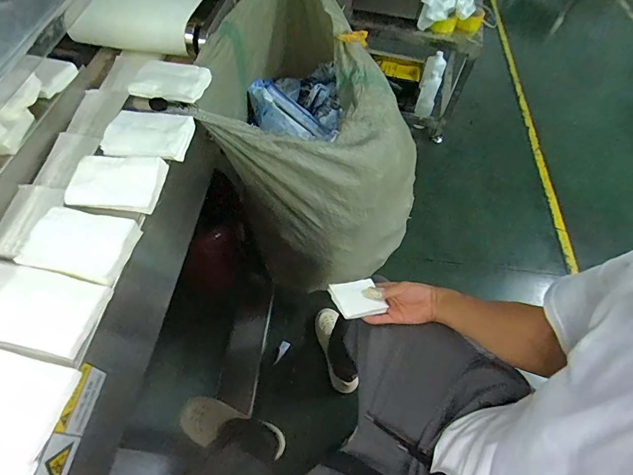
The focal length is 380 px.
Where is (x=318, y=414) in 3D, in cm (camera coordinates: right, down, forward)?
(0.5, 60.3, 128.4)

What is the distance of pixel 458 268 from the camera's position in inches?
58.03

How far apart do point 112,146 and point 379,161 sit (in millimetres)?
518

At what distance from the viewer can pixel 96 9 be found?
1.941 ft

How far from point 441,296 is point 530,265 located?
97.5 centimetres

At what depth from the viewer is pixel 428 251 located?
150.0 centimetres

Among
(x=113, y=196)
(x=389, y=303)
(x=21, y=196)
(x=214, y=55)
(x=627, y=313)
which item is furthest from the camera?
(x=389, y=303)

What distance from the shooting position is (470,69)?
1.625 metres

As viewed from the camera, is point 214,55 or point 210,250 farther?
point 210,250

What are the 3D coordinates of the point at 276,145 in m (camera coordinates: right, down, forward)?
(-0.068, -0.156, 0.636)

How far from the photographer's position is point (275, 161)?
0.653 m

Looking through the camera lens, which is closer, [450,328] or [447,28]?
[450,328]

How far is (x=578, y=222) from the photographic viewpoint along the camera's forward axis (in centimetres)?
158.2

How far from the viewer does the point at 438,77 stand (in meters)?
1.758

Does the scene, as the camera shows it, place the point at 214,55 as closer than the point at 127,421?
Yes

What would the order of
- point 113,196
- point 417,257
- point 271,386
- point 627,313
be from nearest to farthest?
point 627,313
point 113,196
point 271,386
point 417,257

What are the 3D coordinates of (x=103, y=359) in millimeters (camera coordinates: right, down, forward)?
(-586, 336, 1040)

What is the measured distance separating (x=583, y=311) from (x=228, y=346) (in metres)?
1.072

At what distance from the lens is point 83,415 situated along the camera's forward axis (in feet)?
1.194

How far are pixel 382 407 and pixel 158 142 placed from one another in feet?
1.649

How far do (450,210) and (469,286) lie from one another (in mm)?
330

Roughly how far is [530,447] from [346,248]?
0.701 meters

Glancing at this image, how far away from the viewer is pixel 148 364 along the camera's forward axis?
1.112 m
